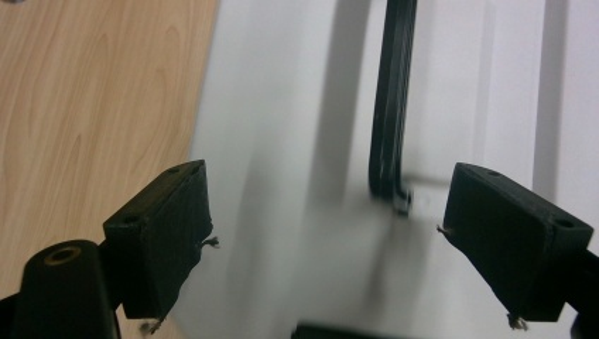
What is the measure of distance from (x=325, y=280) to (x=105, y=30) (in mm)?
314

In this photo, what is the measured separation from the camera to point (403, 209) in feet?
0.379

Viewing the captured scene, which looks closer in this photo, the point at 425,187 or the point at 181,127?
the point at 425,187

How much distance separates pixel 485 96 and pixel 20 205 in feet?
1.187

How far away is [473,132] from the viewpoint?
11.8 cm

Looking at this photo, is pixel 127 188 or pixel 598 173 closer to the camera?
pixel 598 173

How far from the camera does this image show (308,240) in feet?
0.382

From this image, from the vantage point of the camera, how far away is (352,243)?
0.378 feet

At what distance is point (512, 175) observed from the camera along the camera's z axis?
0.116m

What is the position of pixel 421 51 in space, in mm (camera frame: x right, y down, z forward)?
(49, -48, 123)

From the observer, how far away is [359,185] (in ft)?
0.385

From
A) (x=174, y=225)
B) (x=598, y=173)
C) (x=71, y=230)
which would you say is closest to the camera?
(x=174, y=225)

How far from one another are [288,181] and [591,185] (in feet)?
0.370

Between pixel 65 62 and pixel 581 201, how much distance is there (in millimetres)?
385

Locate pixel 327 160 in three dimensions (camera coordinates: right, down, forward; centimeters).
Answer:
(1.1, -0.4, 12.0)

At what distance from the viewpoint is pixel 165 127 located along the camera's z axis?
0.275 meters

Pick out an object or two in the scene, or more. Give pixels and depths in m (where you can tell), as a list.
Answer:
- handle [392, 106]
- white lid [297, 141]: 0.122 m

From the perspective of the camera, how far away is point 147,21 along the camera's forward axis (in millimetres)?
288
